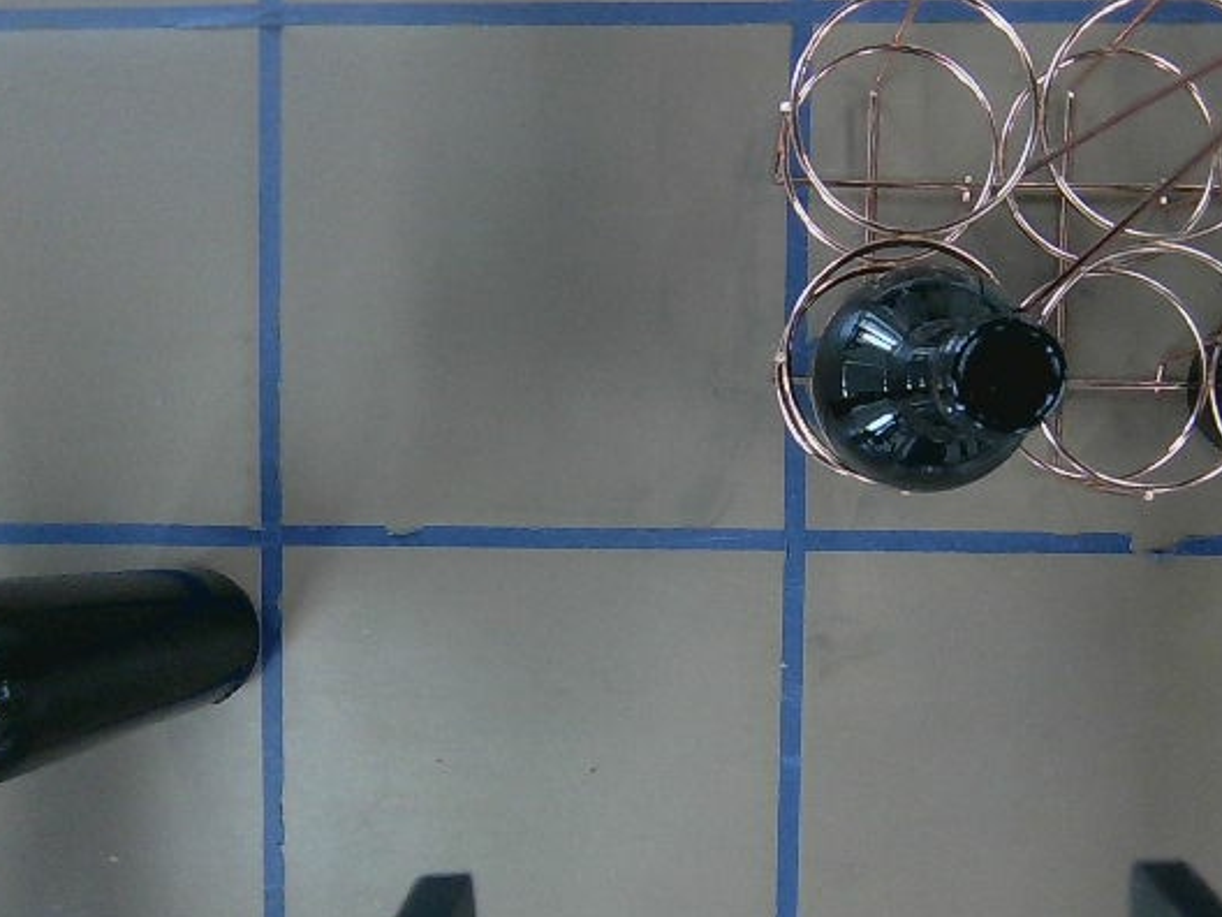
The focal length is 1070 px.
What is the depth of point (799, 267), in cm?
48.9
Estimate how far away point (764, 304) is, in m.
0.49
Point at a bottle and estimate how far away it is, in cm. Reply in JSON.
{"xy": [933, 380], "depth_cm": 25.2}
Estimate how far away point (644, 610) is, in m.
0.50
